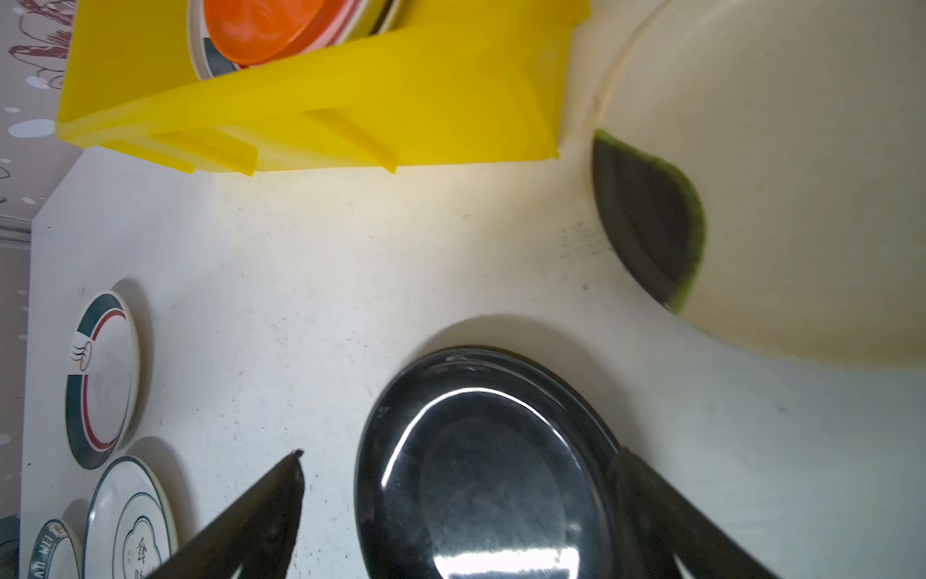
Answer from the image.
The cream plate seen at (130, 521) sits 43.2 centimeters from the gripper's fingertips.
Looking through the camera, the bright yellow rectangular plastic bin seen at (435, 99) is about 11.8 centimeters away.
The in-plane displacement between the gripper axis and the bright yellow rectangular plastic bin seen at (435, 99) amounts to 0.8 centimeters to the left and 9.0 centimeters up.
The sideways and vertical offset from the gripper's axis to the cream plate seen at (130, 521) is 32.5 centimeters to the left and 25.3 centimeters down.
